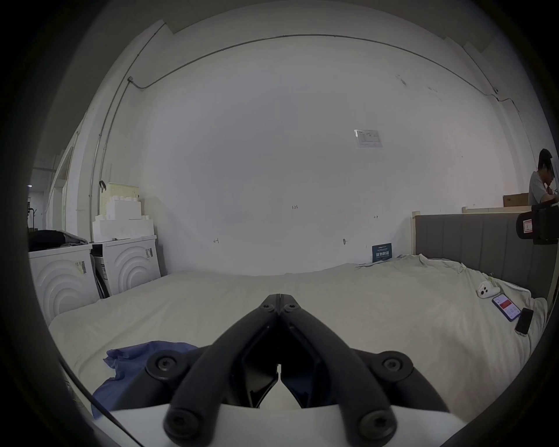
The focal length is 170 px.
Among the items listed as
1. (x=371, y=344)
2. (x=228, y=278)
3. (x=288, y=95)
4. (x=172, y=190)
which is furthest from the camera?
(x=172, y=190)

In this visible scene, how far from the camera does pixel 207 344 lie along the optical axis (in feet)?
1.277

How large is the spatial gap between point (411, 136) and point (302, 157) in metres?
1.060

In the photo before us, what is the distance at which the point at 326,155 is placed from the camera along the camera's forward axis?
3.743ft

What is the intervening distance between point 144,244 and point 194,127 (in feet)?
3.762

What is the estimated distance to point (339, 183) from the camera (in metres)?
1.138

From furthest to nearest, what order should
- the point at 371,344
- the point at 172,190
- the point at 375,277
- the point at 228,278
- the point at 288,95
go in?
1. the point at 172,190
2. the point at 288,95
3. the point at 228,278
4. the point at 375,277
5. the point at 371,344

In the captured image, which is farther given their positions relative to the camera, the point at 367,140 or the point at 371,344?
the point at 367,140

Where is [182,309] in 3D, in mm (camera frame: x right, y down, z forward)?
(-436, 385, 593)

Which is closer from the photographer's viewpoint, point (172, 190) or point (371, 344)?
point (371, 344)

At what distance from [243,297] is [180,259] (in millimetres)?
900

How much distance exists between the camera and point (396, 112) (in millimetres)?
1039

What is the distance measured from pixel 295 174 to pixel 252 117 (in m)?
0.634

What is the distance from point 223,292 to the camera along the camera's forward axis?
826mm

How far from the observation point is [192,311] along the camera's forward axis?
587 millimetres

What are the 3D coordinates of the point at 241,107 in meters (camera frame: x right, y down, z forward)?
(-0.342, -1.031, 1.203)

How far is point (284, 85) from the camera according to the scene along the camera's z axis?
1155mm

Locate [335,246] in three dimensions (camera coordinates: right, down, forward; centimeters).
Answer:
(40.4, 16.6, 114.8)

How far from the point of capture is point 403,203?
107.7 cm

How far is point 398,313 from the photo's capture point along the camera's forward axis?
0.419 meters

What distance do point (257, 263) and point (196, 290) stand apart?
503 mm

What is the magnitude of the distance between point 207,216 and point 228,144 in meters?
0.623

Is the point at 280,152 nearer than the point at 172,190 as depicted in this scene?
Yes
